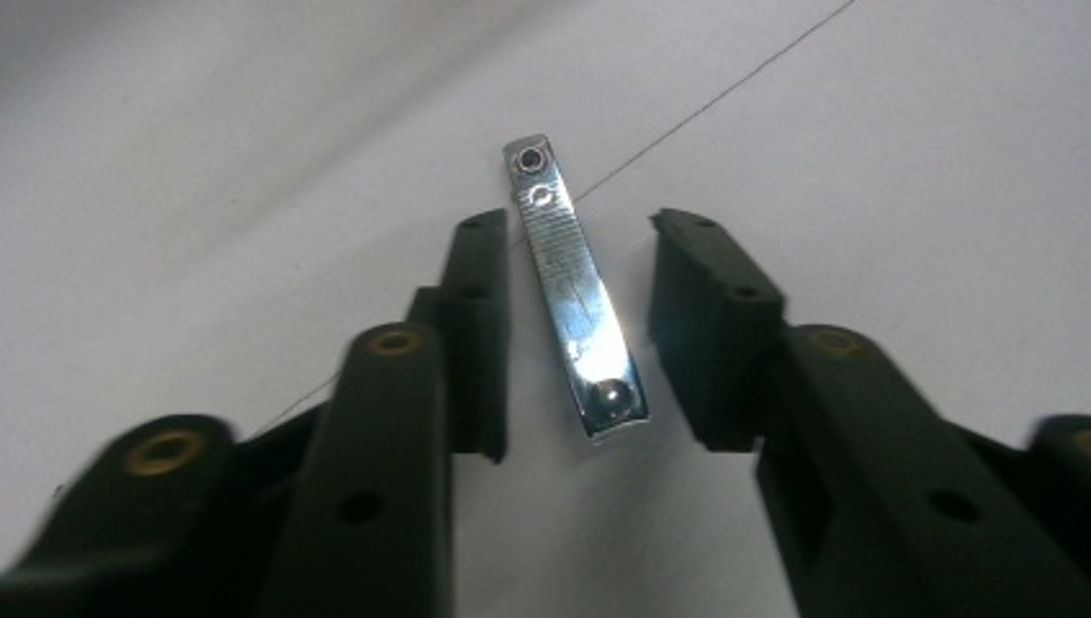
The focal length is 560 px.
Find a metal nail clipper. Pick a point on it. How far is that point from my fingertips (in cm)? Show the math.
Where the fingertips would meet: pixel (570, 285), depth ≈ 10.8 cm
Metal nail clipper: pixel (575, 287), depth ≈ 10.4 cm
Forward = object depth - fingertip depth = 10.4 - 10.8 = -0.4 cm
Right of the fingertips ≈ 0.1 cm
Down from the fingertips ≈ 0.1 cm
Distance = sqrt(forward^2 + right^2 + down^2) = sqrt((-0.4)^2 + 0.1^2 + 0.1^2) = 0.4 cm
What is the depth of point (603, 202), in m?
0.111
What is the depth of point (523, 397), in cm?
10.8
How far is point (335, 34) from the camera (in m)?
0.112
